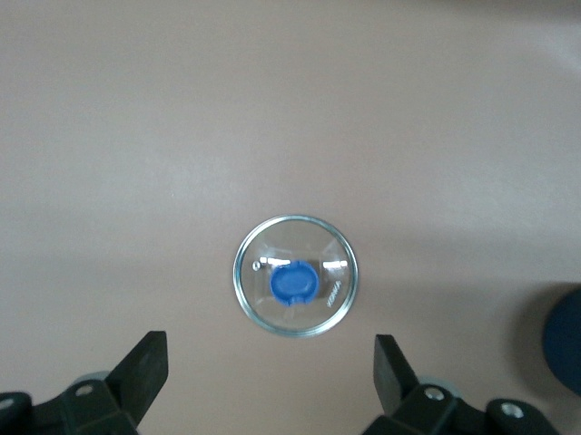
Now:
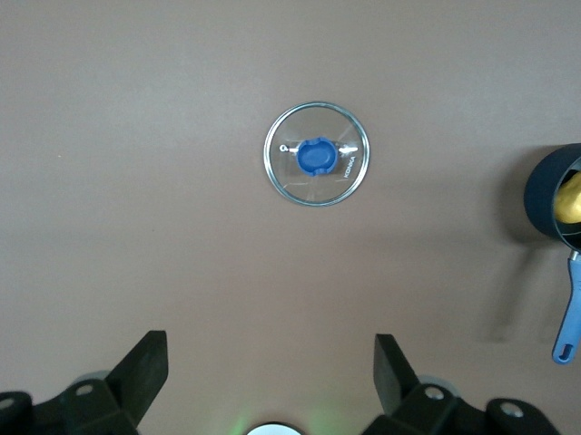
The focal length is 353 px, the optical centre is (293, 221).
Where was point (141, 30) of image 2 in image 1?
[107, 123]
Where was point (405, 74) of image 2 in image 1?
[401, 191]
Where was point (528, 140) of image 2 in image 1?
[543, 274]
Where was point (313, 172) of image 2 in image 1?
[289, 301]
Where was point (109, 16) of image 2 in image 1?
[74, 106]
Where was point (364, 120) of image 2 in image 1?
[353, 239]
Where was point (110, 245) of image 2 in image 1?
[33, 365]
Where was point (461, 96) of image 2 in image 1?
[465, 220]
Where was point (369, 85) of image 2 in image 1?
[360, 200]
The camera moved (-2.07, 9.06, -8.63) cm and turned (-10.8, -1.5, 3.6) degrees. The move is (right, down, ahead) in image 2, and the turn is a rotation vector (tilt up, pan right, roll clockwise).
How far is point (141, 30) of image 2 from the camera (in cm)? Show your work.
In image 1: (107, 123)
Lens distortion: small
Without the rotation = (107, 123) rotated by (10.8, 1.5, -3.6) degrees = (98, 61)
Shift in x = 98 - 141 = -43 px
Pixels from centre = 98 - 293 = -195 px
Depth = (focal length * move right - pixels from centre * move ahead) / shift = (353 * (-2.07) - (-195) * (-8.63)) / (-43) = (-730.71 - 1682.85) / (-43) = -2413.56 / (-43) = 56.1 cm
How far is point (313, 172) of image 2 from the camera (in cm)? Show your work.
In image 1: (289, 301)
Lens distortion: small
Without the rotation = (289, 301) rotated by (10.8, 1.5, -3.6) degrees = (301, 233)
Shift in y = 233 - 172 = 61 px
Pixels from centre = 233 - 221 = 12 px
Depth = (focal length * move down - pixels from centre * move ahead) / shift = (353 * 9.06 - 12 * (-8.63)) / 61 = (3198.18 - (-103.56)) / 61 = 3301.74 / 61 = 54.1 cm
